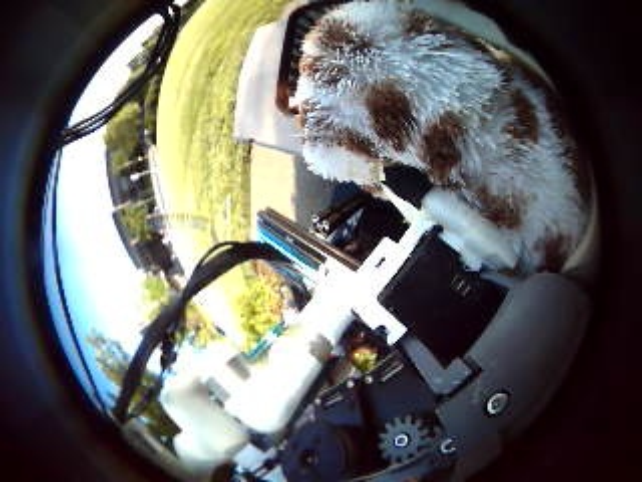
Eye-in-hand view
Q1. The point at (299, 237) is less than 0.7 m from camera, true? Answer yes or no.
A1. yes

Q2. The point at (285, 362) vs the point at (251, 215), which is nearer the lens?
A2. the point at (285, 362)

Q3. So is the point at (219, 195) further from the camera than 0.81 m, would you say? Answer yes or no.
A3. yes

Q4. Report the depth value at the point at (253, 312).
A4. 1.75 m

